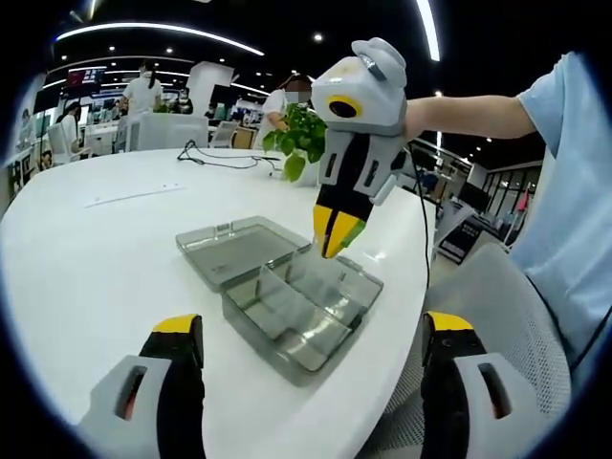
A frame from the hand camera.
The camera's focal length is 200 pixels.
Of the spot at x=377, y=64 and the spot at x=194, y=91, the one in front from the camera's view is the spot at x=377, y=64.
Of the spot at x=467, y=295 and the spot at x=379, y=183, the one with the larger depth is the spot at x=467, y=295.
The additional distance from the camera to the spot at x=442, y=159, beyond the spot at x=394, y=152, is 428.8 centimetres.
